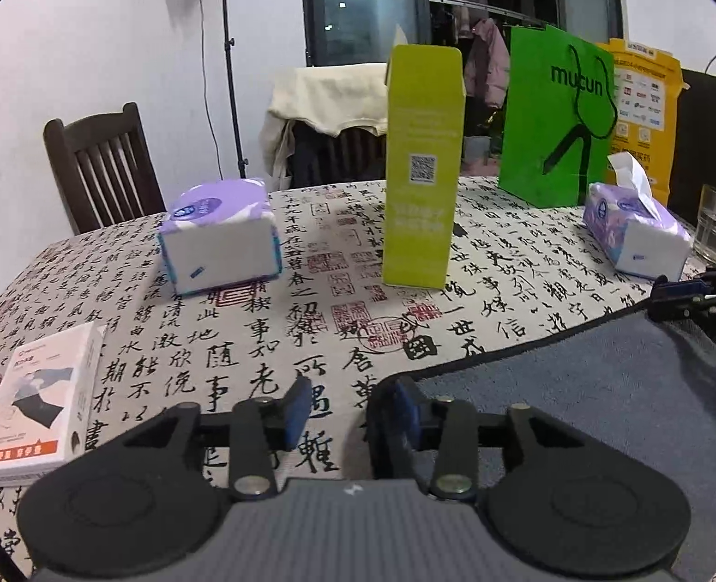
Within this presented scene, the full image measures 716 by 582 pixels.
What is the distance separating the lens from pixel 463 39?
229.1cm

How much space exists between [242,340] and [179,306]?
83 millimetres

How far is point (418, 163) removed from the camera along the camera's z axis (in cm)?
21.9

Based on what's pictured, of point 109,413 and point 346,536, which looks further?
point 109,413

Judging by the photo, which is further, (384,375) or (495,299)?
(495,299)

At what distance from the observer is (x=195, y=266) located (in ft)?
0.864

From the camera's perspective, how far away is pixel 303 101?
1013 mm

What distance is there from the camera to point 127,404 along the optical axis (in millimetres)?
176

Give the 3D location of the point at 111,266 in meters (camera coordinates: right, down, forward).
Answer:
(-0.297, -0.031, 0.339)

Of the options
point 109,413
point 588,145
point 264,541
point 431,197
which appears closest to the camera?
point 264,541

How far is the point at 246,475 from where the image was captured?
0.060 meters

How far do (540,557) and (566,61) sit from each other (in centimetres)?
52.8

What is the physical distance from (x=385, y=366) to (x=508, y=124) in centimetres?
43.7

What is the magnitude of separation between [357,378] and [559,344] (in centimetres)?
13.5

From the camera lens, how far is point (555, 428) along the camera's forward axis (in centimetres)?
7.4

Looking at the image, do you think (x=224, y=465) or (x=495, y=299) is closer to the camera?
(x=224, y=465)

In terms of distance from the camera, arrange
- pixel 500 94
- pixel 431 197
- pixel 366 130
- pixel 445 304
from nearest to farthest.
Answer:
pixel 431 197 < pixel 445 304 < pixel 366 130 < pixel 500 94

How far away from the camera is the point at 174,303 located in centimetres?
26.9

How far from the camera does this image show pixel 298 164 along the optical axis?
1.136 m

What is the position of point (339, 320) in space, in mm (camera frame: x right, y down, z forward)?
(-13, 21, 244)

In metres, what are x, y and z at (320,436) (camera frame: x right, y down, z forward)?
(-0.019, 0.074, 0.164)

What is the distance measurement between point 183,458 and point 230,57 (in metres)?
1.629

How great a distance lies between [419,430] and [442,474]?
0.027 metres
